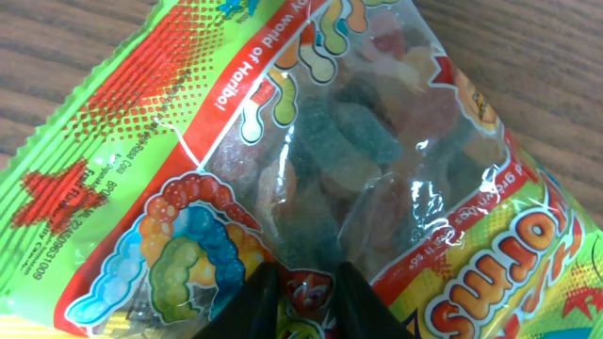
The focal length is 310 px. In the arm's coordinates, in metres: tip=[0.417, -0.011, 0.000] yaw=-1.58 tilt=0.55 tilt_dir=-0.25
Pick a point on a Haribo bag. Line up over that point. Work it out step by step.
Haribo bag: at (279, 135)
Spot straight below the gripper: (301, 278)
Offset right in the picture ≈ -0.007 m
Offset up in the picture ≈ 0.044 m
Picture right, in the arm's axes = (cos(yaw), sin(yaw)) = (cos(-1.58), sin(-1.58)) = (-0.009, -1.000)
Picture up, in the arm's axes = (-sin(yaw), cos(yaw)) = (1.000, -0.009)
Move = offset right × picture right + offset up × picture up = -0.007 × (-0.009, -1.000) + 0.044 × (1.000, -0.009) = (0.044, 0.007) m
New position = tip + move = (0.417, -0.011) + (0.044, 0.007) = (0.461, -0.004) m
Distance to move = √(0.044² + 0.007²) = 0.045 m
Lined up already (within 0.02 m)? 0.045 ≥ 0.02, so no
